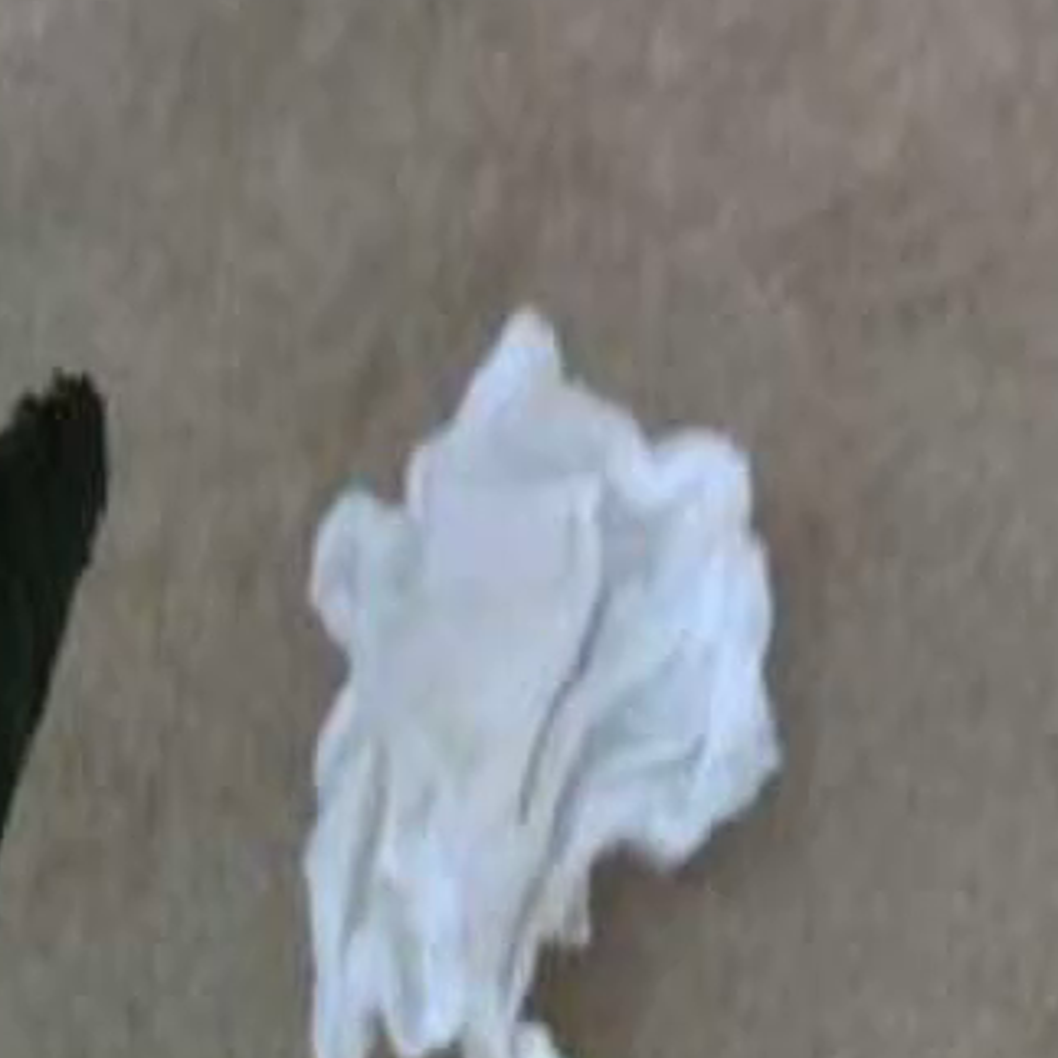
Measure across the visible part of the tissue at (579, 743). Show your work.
True span: about 8.2 cm
Edge pixels: (318, 738), (777, 748)
Span in pixels = sqrt((777 - 318)^2 + (748 - 738)^2) = 459 px
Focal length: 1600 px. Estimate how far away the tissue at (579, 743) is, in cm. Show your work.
Distance = focal length * true span / span in pixels = 1600 * 8.2 / 459 = 28.6 cm
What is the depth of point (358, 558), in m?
0.31
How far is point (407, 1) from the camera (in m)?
0.37
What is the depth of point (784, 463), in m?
0.31
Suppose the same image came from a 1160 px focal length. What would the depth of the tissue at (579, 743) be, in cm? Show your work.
Distance = focal length * true span / span in pixels = 1160 * 8.2 / 459 = 20.7 cm
